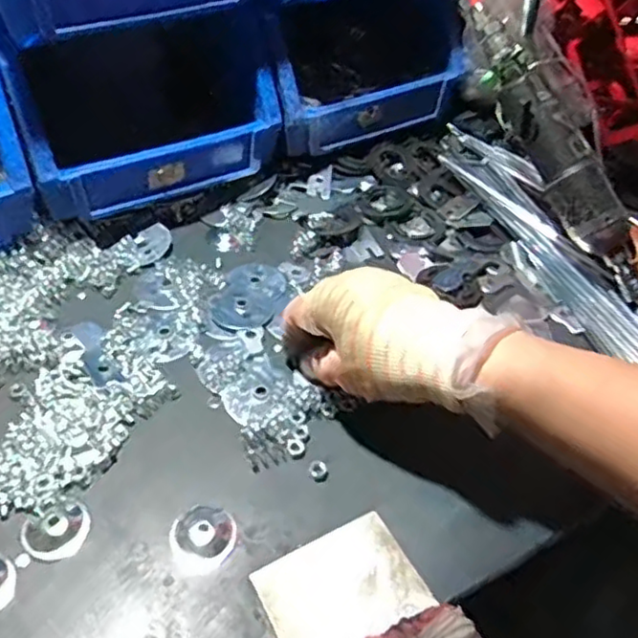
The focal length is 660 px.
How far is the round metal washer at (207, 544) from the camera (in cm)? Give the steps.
Edge pixels: (202, 505), (202, 574)
True span ≈ 3.6 cm
Apparent span = 574 - 505 = 69 px
Depth = focal length · true span / apparent span = 660 · 3.6 / 69 = 34.4 cm
